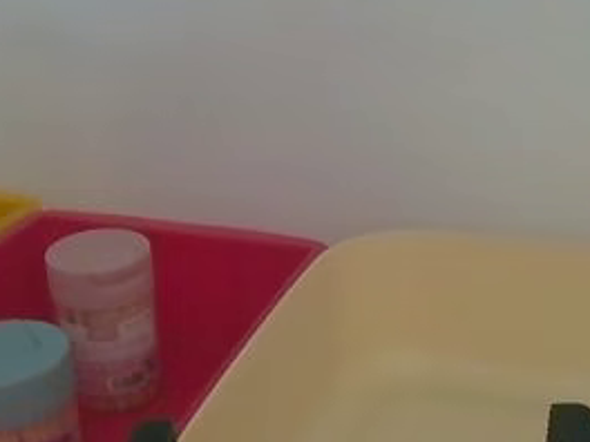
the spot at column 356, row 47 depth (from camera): 0.471 m
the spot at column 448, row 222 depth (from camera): 0.487 m
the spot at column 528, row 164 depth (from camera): 0.460 m
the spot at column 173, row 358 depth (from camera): 0.468 m
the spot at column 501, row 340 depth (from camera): 0.441 m
